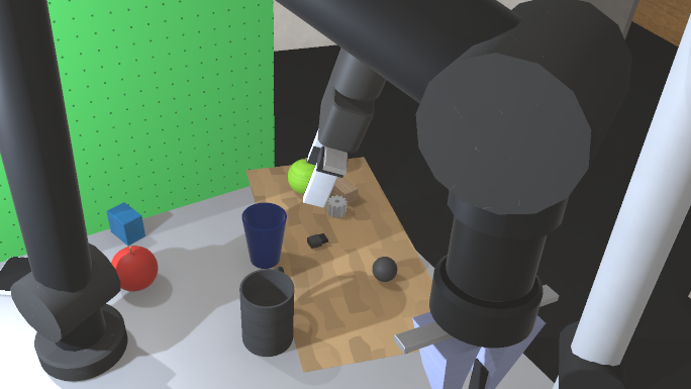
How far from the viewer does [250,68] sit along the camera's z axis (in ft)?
4.31

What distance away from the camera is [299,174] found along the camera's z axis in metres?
1.12

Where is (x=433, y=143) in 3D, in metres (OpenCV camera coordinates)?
(0.047, -0.027, 0.339)

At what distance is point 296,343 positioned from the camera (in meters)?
0.88

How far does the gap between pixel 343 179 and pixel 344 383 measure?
0.43 m

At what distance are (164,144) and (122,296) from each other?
0.46 meters

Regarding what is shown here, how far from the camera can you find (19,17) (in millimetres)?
514

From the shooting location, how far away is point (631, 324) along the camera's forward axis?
2.074 ft

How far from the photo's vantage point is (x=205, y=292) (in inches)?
37.06

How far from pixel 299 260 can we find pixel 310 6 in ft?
2.30

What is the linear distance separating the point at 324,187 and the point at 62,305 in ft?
1.19

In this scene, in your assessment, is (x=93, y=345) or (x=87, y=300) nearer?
(x=87, y=300)

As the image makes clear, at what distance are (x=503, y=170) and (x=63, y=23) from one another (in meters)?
0.97

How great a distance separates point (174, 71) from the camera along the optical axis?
122.0cm

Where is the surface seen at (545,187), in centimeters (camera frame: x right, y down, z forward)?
(10.0, -0.3, 31.8)

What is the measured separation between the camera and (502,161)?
0.32 meters

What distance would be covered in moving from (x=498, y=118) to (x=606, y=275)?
1.212 feet

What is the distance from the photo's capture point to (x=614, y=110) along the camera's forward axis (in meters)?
0.34

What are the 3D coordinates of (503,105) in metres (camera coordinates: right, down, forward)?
(0.076, -0.043, 0.307)
